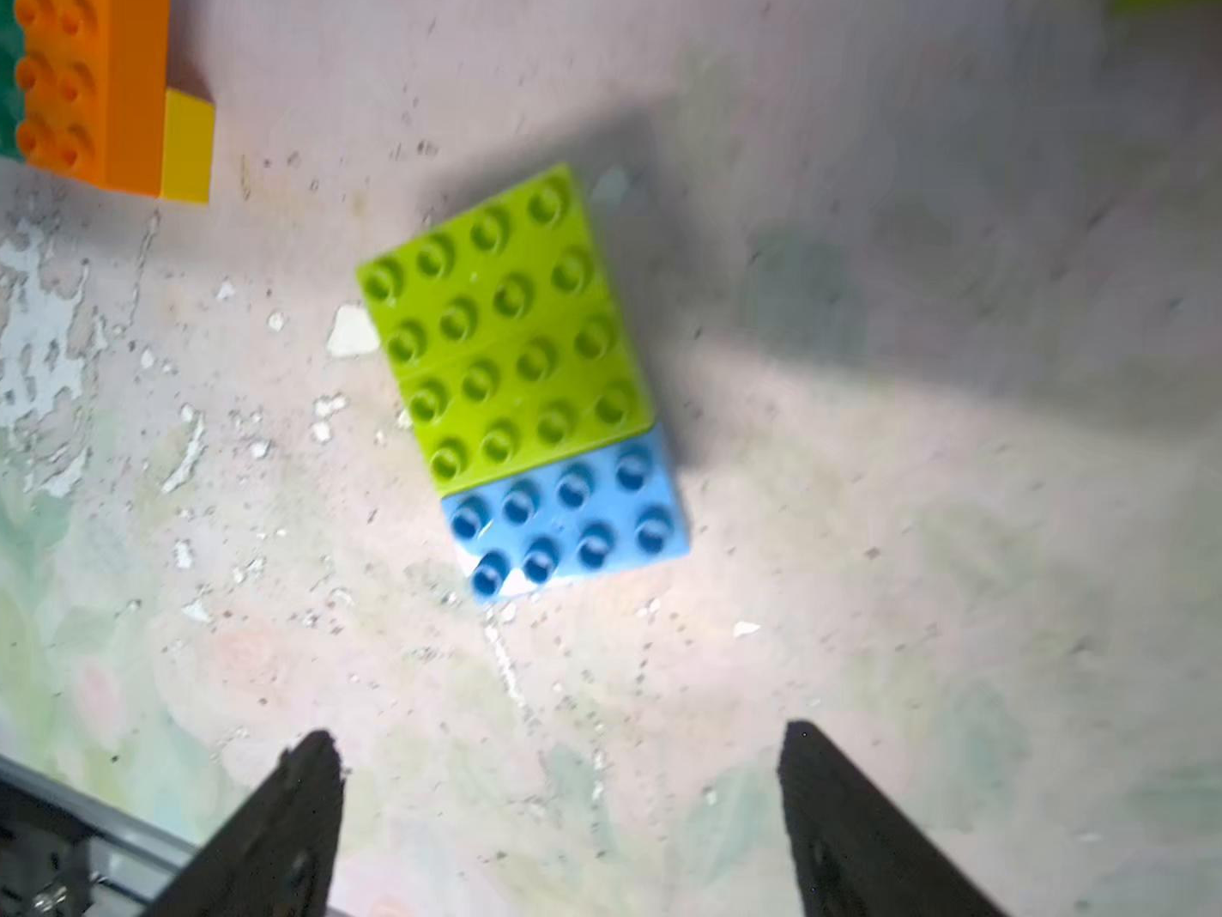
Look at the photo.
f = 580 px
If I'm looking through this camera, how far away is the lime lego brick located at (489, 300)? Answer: 148mm
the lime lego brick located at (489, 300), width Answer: 62mm
